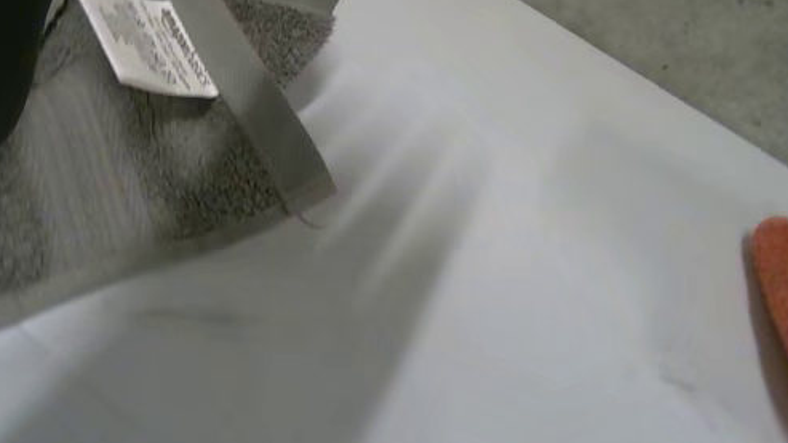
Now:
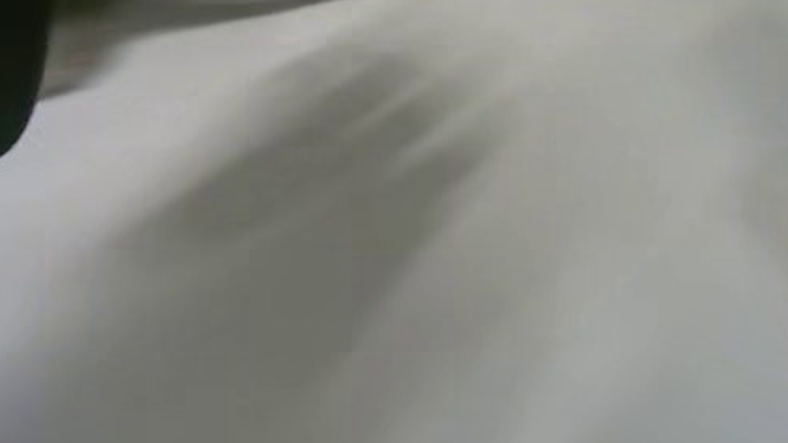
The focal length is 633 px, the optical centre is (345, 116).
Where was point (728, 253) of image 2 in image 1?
[677, 434]
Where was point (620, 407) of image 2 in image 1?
out of view
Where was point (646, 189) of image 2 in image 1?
[566, 381]
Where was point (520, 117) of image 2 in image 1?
[395, 334]
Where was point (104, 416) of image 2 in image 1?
out of view
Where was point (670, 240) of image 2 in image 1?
out of view
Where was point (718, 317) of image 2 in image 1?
out of view
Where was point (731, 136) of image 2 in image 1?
[621, 275]
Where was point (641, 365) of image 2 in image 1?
out of view
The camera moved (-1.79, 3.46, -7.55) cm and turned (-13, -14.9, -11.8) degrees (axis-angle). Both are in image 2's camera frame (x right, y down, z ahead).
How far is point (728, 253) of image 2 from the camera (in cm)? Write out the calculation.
Match in image 1: (677, 434)
Lens distortion: small
Without the rotation = (677, 434) rotated by (13, 14.9, 11.8) degrees = (805, 387)
Shift in y = 387 - 253 = 134 px
Pixels from centre = 387 - 116 = 271 px
Depth = (focal length * move down - pixels from centre * move ahead) / shift = (633 * 3.46 - 271 * (-7.55)) / 134 = (2190.18 - (-2046.05)) / 134 = 4236.23 / 134 = 31.6 cm
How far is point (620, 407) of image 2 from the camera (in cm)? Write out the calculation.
Match in image 1: out of view, so can't triangulate
Depth: about 24.2 cm
